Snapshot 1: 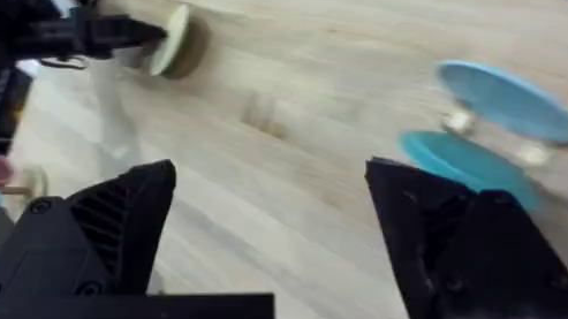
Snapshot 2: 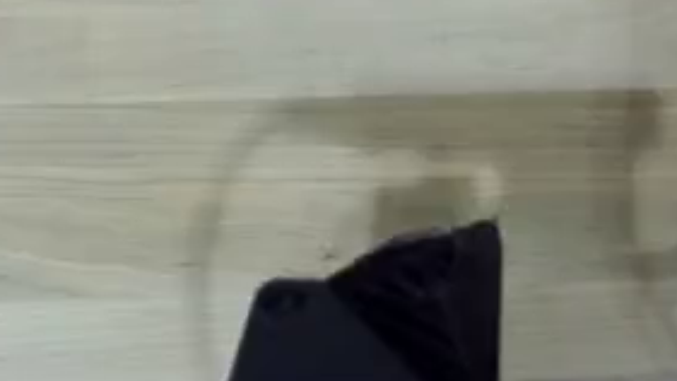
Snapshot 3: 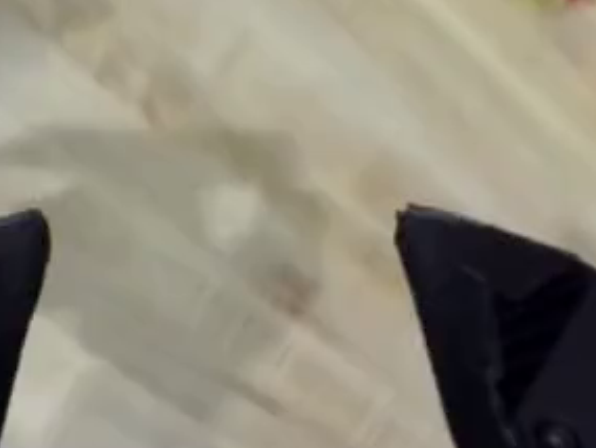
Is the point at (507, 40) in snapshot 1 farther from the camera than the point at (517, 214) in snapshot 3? no
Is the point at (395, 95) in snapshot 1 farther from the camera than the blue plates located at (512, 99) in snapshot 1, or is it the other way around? the point at (395, 95) in snapshot 1
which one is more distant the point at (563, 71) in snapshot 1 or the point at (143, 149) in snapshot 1 the point at (143, 149) in snapshot 1
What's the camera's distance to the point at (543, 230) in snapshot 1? about 37.7 centimetres
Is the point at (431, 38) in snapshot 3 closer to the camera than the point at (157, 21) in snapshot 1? yes
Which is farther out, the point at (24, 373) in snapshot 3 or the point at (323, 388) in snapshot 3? the point at (323, 388) in snapshot 3
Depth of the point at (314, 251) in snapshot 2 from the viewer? about 42.5 centimetres
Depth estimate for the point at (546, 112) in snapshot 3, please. about 57.3 centimetres
